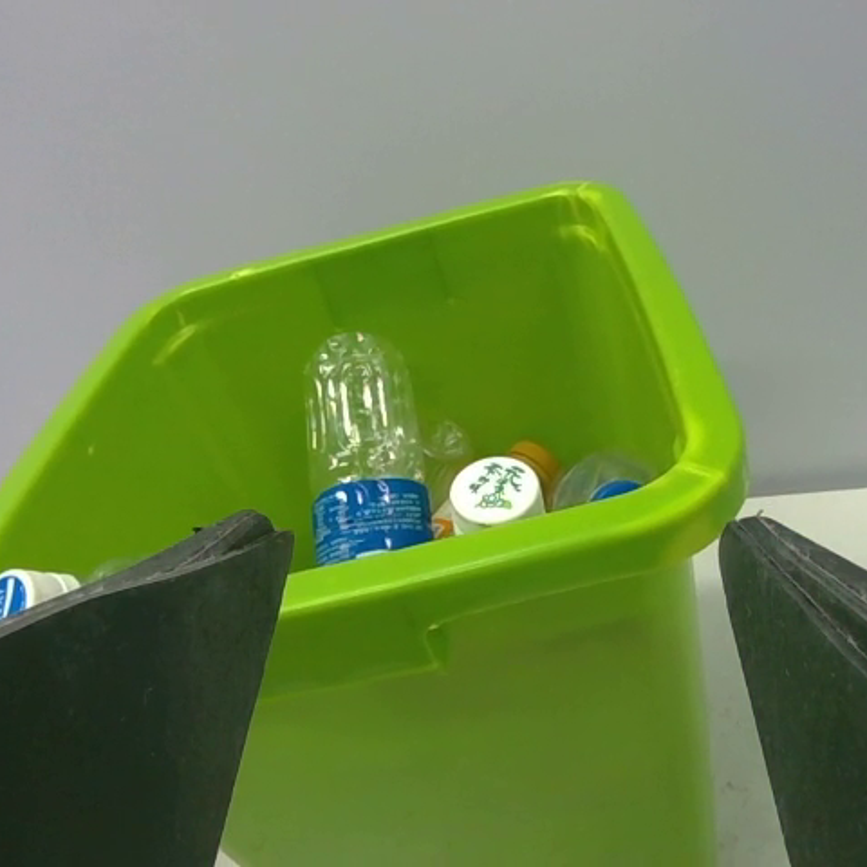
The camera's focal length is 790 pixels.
Q: Would the tall lime-green plastic bin @ (475, 727) be too far for the gripper if its fingertips can move just 0.1m?
A: yes
Q: To get to the cap @ (497, 492), which way along the depth axis does the plastic bottle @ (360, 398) move, closer to the camera or farther from it?
A: closer
Q: Would a person carrying the plastic bottle over to the cap @ (497, 492) have to move it toward the right or the left side of the photo?
A: right
Q: The cap @ (497, 492) is the goal: which vertical direction on screen gets the tall lime-green plastic bin @ (475, 727) there?
A: up
Q: In this photo, which way must the plastic bottle travel vertically to reach the tall lime-green plastic bin @ (475, 727): up or down?
A: down
